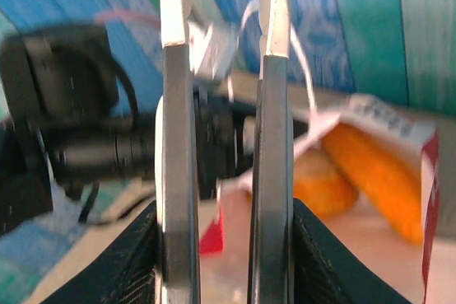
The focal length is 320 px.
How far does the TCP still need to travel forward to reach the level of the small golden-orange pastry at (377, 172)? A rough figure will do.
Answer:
0.22m.
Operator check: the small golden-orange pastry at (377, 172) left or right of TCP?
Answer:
Right.
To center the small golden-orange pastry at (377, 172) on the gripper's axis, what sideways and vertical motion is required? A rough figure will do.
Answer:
0.18m to the right, then 0.17m down.
